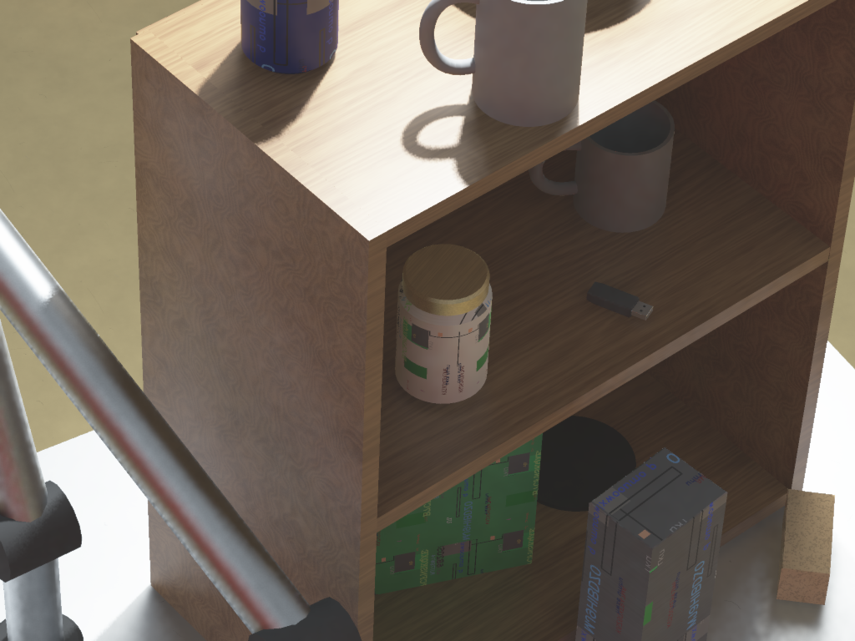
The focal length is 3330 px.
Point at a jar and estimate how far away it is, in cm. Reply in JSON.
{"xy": [443, 324], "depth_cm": 227.4}
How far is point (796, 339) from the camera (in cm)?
255.2
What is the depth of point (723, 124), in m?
2.502
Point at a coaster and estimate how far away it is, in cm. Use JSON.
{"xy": [581, 462], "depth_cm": 266.0}
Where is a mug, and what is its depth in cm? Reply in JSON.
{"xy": [620, 172], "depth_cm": 242.7}
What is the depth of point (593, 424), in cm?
269.1
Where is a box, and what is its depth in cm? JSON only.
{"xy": [806, 547], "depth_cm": 258.0}
